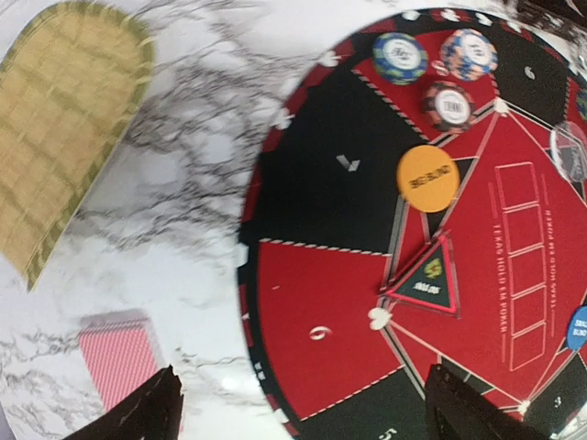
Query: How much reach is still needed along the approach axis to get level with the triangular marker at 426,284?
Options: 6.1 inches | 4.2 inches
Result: 4.2 inches
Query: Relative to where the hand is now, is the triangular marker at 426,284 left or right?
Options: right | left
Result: right
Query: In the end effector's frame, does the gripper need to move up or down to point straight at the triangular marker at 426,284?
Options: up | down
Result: down
